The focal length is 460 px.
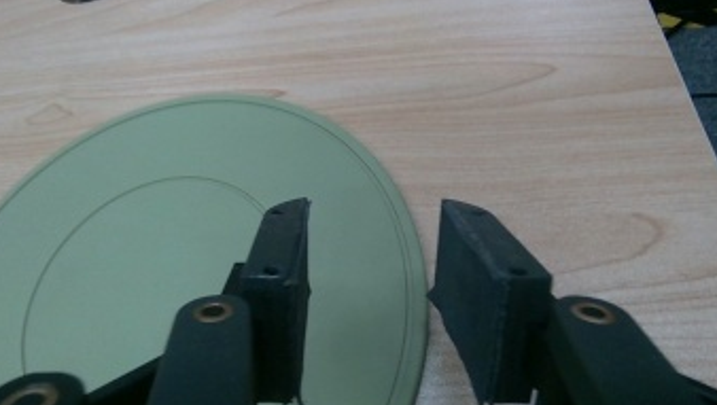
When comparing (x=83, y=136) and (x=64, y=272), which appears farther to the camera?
(x=83, y=136)

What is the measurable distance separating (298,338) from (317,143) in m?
0.091

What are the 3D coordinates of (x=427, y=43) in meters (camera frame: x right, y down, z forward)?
(0.026, -0.061, 0.179)

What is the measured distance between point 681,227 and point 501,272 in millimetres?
90

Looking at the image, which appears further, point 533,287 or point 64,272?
point 64,272

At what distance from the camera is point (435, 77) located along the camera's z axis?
170mm

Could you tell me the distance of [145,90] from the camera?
0.187 m

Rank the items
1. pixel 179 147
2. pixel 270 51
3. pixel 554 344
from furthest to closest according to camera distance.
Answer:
1. pixel 270 51
2. pixel 179 147
3. pixel 554 344

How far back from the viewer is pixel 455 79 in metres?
0.169

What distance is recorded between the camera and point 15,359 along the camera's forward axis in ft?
0.424

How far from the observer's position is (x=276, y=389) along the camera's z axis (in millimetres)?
75

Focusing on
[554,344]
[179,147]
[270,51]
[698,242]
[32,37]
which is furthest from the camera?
[32,37]

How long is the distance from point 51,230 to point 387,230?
0.114m

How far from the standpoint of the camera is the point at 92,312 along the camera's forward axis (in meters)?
0.134

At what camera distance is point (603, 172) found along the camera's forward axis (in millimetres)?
143

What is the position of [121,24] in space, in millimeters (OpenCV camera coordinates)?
(-112, -84, 212)

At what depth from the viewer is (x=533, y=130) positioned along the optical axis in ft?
0.504

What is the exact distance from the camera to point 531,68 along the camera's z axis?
0.547 ft

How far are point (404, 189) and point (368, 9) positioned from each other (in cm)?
8.9

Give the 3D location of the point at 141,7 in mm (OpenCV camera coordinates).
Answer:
(-104, -94, 216)

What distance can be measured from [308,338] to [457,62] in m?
0.112

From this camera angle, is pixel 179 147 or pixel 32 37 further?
pixel 32 37

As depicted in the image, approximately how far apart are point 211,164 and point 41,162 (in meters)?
0.070
